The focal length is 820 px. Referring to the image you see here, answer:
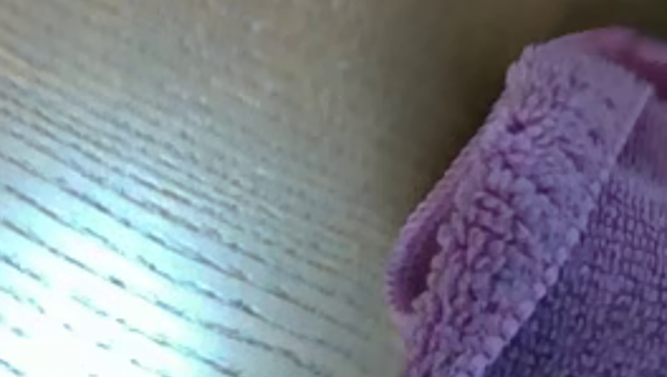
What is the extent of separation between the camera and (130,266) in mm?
173

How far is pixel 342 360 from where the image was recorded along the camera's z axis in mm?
175

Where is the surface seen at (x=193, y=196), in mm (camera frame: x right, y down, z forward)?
(-28, 1, 171)

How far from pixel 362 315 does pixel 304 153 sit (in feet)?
0.118

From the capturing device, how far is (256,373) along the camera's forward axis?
175 mm

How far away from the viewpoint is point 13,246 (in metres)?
0.173

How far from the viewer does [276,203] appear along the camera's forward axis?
0.170m

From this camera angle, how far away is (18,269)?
6.84 inches

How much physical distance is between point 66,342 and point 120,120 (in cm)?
4.7

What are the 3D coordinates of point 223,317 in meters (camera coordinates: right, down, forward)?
(-0.022, 0.026, 0.174)

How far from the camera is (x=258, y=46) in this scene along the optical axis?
166 mm

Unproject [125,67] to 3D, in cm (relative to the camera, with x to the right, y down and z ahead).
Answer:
(-4.1, -2.4, 16.7)

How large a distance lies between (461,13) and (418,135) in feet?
0.086

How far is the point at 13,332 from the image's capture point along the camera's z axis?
176 mm

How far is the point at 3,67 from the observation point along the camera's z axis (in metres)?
0.168
